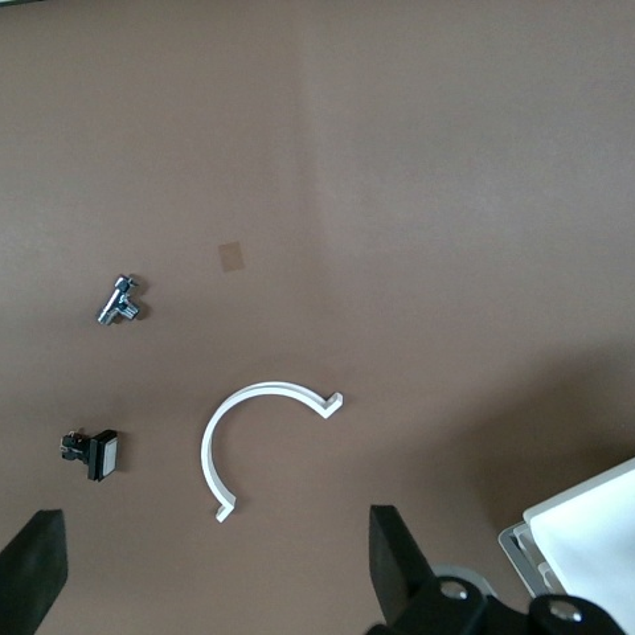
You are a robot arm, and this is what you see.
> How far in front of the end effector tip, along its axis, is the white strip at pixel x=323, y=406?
roughly 384 millimeters
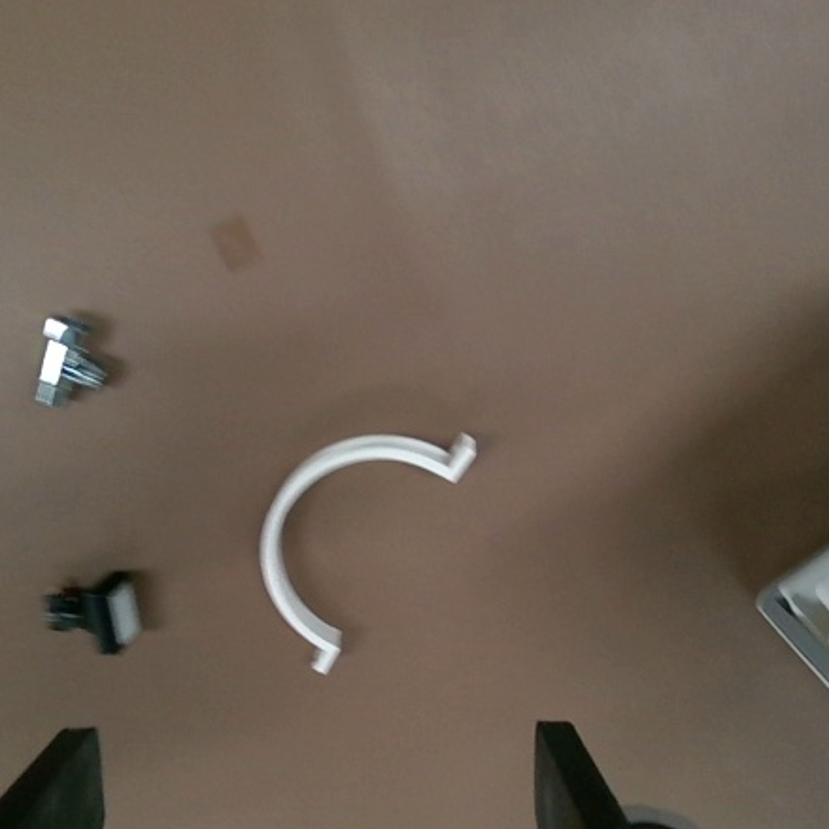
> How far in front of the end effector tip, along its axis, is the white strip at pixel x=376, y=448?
roughly 316 millimeters
